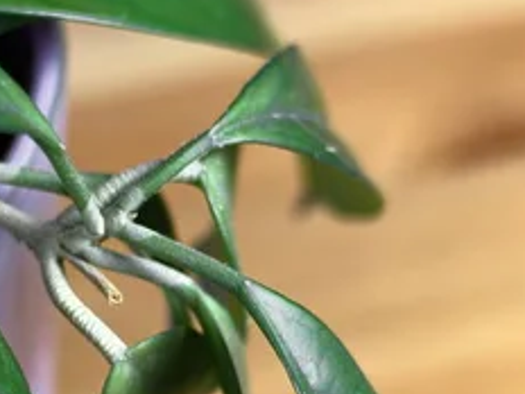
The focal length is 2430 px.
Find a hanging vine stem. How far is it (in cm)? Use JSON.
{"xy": [78, 306], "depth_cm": 34.1}
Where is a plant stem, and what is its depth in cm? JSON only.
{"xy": [1, 175], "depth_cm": 34.2}
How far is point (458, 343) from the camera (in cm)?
46.5
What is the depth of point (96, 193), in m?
0.334
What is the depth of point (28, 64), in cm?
37.9
